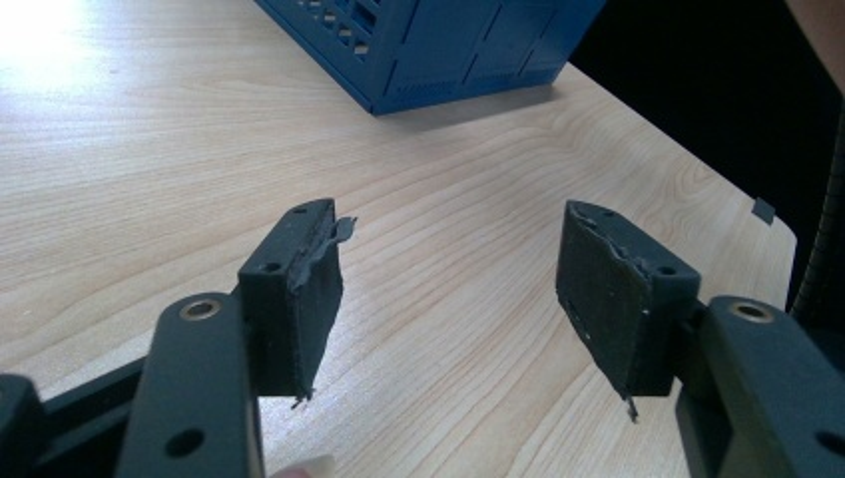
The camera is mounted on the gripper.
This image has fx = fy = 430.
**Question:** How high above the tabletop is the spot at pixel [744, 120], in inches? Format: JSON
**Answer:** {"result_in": 1.0}

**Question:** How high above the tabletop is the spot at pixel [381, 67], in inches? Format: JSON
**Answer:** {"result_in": 1.2}

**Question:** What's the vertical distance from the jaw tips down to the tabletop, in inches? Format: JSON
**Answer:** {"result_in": 3.1}

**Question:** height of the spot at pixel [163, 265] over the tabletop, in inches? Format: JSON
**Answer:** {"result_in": 0.0}

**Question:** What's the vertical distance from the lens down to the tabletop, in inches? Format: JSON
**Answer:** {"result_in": 6.0}

